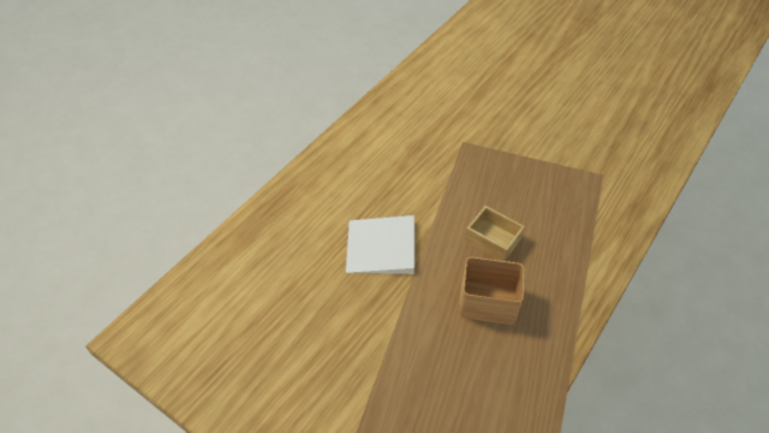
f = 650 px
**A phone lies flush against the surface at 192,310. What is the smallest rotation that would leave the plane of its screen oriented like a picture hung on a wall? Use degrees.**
90

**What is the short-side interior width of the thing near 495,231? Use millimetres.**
48

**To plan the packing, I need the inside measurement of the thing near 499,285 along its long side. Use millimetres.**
77

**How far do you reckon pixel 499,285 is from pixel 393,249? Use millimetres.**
165

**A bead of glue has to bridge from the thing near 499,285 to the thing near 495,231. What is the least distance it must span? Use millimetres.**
41

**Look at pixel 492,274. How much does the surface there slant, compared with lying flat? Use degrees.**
90

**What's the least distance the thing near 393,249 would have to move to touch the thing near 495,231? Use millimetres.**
79

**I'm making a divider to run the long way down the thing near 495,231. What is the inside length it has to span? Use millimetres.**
63

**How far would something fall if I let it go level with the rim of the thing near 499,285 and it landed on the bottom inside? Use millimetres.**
58

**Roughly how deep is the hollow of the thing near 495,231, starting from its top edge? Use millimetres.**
28

